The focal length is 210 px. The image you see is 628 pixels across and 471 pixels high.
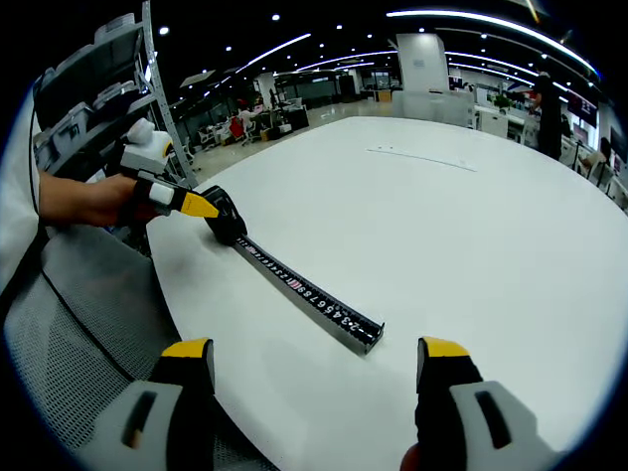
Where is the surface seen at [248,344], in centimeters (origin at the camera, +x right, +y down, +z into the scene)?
(-6.5, 10.6, 18.0)

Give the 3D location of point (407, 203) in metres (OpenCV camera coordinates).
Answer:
(0.149, -0.052, 0.307)

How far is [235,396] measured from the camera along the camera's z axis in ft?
0.448

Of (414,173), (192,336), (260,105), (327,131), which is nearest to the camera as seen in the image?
(192,336)

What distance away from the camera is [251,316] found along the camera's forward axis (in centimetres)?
20.6

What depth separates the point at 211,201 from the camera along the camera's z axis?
281mm

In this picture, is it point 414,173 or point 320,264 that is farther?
point 414,173

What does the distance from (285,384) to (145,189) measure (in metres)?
0.280

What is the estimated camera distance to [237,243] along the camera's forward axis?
29.3cm

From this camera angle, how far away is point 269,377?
15.1cm

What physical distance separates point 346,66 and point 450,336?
743.2 centimetres

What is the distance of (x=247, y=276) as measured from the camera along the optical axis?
0.253 metres

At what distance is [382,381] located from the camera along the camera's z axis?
0.132 m

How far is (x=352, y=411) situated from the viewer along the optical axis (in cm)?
11.6

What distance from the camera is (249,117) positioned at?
4.223 meters

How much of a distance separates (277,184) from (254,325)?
33.5 centimetres

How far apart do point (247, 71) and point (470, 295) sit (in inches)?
275.47

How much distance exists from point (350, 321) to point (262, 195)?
335 millimetres

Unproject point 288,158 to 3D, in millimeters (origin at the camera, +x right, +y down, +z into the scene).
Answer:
(-76, -231, 597)

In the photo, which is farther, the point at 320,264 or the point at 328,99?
the point at 328,99

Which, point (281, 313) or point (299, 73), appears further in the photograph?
point (299, 73)

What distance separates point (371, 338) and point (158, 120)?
5.493 feet

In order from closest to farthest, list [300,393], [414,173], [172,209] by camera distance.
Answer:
[300,393], [172,209], [414,173]
